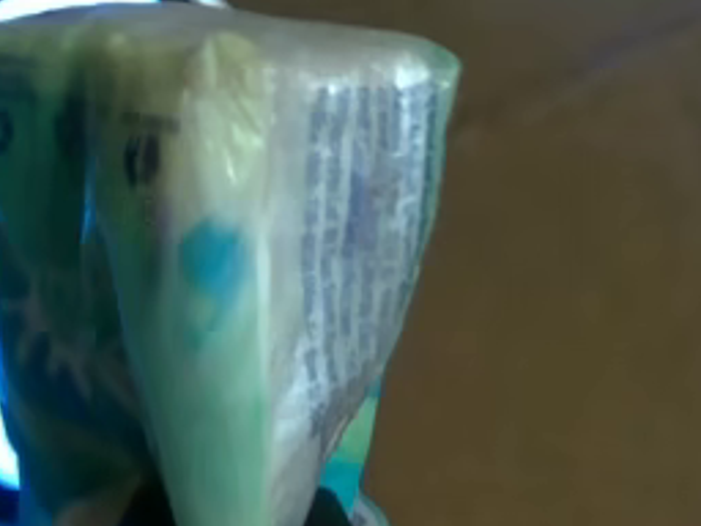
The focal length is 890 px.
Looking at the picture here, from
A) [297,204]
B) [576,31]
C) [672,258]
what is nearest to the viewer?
[297,204]

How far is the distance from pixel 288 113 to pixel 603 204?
161 millimetres

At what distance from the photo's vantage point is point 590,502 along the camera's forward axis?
0.880 ft

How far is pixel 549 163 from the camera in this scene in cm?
21.7

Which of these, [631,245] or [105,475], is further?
[631,245]

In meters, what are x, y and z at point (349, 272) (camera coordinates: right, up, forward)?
(0.000, -0.001, 0.080)

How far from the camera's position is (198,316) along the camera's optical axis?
0.069 metres

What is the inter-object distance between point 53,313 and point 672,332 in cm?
18.1

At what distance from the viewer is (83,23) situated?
0.244 feet

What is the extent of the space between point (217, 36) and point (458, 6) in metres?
0.147

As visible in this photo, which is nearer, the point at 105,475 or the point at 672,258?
the point at 105,475

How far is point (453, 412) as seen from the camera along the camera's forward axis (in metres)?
0.268

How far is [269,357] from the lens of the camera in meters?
0.074

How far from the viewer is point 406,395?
0.886 feet

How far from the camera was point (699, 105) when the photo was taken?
0.650ft

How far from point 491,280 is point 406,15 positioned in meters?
0.074

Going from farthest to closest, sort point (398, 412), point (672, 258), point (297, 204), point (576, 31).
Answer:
point (398, 412)
point (672, 258)
point (576, 31)
point (297, 204)

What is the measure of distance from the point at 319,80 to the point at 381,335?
0.028 metres

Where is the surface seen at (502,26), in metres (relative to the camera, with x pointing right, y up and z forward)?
(0.034, 0.054, 0.203)

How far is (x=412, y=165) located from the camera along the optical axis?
8.5cm

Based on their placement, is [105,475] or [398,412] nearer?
[105,475]

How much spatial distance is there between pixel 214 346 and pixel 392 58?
0.101 ft

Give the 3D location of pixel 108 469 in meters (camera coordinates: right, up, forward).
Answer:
(-0.024, -0.020, 0.087)
